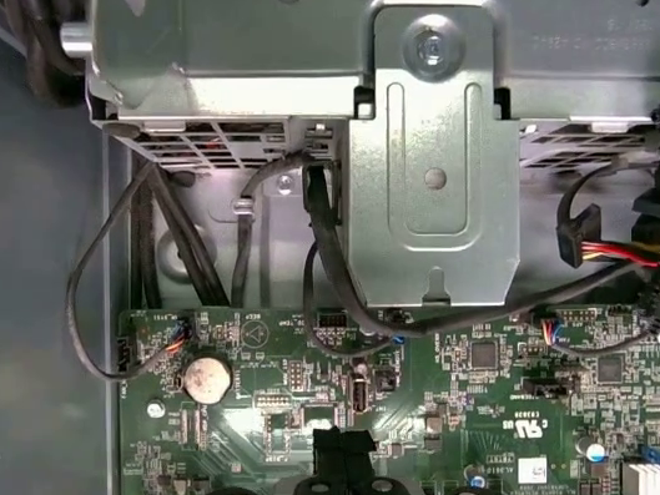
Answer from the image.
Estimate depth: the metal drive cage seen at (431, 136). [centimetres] approx. 13.9 centimeters
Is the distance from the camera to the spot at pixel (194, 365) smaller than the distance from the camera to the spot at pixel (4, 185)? nope
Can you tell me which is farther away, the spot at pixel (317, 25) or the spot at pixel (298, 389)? the spot at pixel (298, 389)
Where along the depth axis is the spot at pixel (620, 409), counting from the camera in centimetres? approx. 22.6 centimeters
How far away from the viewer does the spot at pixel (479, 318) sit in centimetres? approx. 21.5 centimeters
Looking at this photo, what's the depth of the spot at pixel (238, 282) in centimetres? approx. 22.8 centimeters
